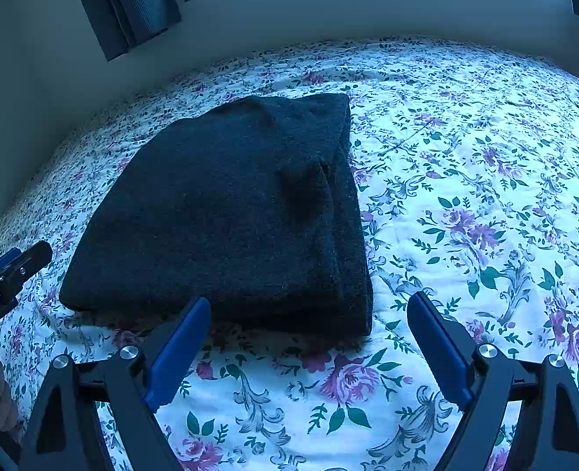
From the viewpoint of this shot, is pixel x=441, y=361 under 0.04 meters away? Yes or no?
No
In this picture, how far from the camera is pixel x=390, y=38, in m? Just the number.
0.500
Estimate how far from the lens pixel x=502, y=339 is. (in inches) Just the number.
4.3
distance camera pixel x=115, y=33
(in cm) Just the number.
45.2
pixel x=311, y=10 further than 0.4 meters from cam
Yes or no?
Yes
